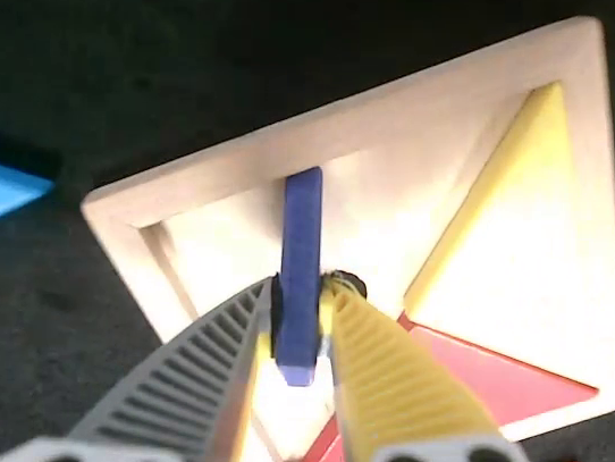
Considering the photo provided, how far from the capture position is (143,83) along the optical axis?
0.370 ft

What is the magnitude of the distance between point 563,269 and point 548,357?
32mm

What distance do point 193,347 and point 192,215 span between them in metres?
0.04

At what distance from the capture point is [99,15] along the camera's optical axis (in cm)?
10.5

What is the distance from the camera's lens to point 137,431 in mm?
82

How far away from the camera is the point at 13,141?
0.12 m

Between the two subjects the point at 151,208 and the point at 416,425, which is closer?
the point at 416,425

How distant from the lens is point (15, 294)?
13.5 centimetres

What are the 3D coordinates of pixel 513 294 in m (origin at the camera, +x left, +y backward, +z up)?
(-0.057, -0.143, -0.018)

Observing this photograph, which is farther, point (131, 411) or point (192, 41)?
point (192, 41)

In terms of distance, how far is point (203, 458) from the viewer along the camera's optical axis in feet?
0.26

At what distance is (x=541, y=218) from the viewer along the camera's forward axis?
132mm

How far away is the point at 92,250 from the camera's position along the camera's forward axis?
0.430 ft

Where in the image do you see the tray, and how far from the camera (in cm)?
(346, 135), 11.6 cm

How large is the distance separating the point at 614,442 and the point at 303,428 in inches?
4.42

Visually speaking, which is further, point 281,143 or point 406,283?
point 406,283

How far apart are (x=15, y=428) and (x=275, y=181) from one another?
0.11 m

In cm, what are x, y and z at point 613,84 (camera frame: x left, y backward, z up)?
(-7.2, -12.0, 3.4)
